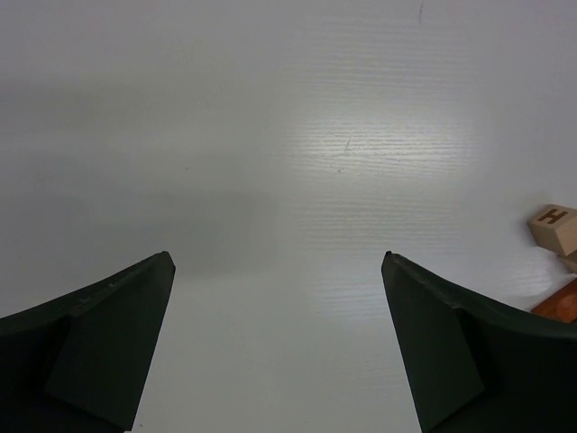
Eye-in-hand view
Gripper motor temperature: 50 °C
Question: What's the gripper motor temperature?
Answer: 50 °C

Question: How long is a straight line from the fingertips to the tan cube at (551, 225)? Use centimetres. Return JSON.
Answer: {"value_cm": 27.4}

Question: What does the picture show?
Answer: Two dark gripper fingers over a mostly bare, pale surface, with a tan block marked H and a reddish-brown object at the right edge.

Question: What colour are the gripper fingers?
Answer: The gripper fingers are black.

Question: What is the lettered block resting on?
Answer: The lettered block is on a pale, flat surface.

